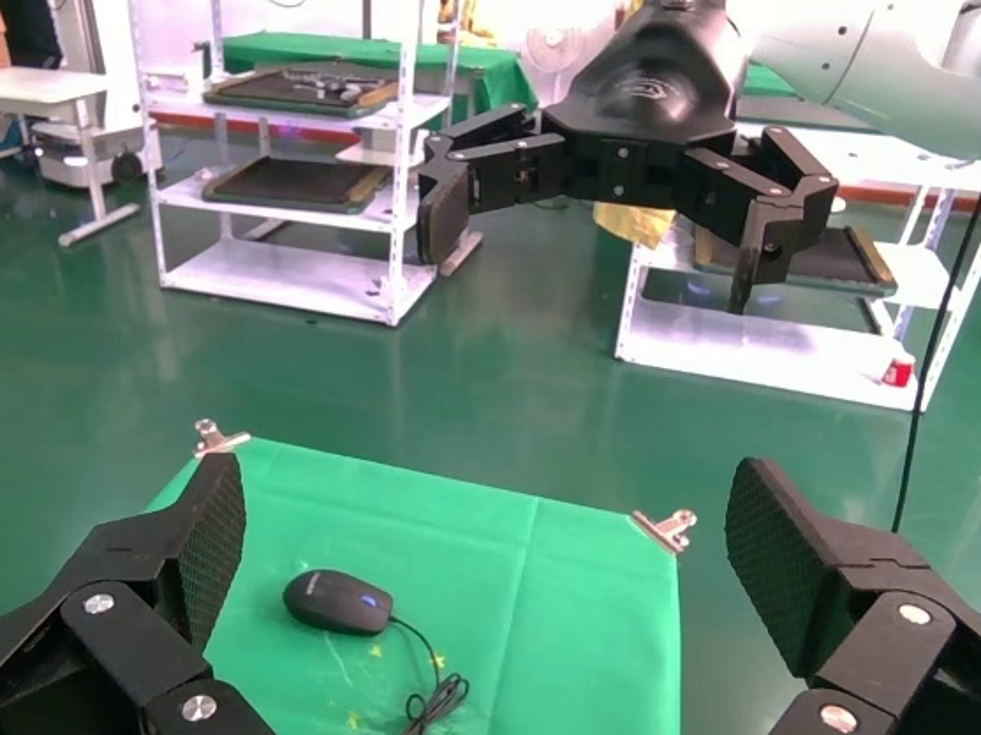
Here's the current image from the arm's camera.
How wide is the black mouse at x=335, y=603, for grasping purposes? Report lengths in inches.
2.1
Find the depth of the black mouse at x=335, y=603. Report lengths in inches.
28.4
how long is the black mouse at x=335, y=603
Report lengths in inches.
4.0
